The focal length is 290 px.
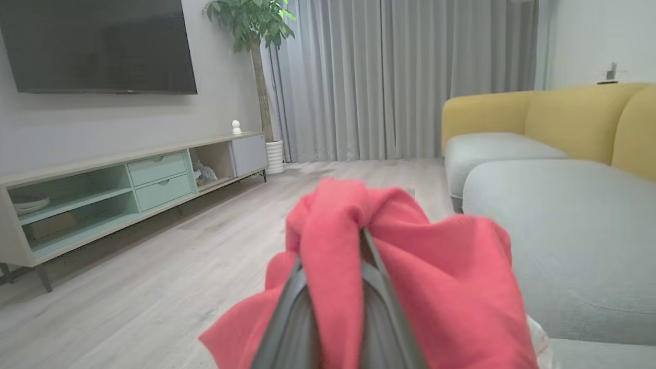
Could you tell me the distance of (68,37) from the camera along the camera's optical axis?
5.235ft

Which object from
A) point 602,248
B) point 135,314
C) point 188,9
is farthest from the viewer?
point 188,9

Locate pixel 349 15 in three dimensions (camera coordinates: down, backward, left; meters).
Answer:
(-1.941, -3.434, -0.247)

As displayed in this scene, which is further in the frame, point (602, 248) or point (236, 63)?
point (236, 63)

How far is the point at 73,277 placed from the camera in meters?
1.38

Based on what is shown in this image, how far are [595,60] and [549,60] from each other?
2.761ft

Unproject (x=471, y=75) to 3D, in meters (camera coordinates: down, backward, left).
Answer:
(-1.202, -3.213, -1.582)

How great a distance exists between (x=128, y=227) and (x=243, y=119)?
1644mm

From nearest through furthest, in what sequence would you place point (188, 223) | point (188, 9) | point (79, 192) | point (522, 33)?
1. point (79, 192)
2. point (188, 223)
3. point (188, 9)
4. point (522, 33)

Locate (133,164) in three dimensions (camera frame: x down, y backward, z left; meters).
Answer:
(-0.115, -1.684, 1.106)

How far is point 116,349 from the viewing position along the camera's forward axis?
0.89 metres

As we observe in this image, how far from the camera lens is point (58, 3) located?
1540 mm

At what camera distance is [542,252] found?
57.0 centimetres

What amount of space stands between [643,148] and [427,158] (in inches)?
97.24

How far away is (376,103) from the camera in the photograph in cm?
358.4

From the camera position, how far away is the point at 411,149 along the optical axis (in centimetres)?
359.6

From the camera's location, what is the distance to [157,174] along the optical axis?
183.1cm

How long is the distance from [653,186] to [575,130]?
2.786 feet

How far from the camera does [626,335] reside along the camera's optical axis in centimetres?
38.0

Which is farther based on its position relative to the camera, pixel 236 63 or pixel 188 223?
pixel 236 63

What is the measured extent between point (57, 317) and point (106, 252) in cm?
62.2

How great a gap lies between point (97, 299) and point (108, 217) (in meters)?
0.66

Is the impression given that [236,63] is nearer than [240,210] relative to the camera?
No
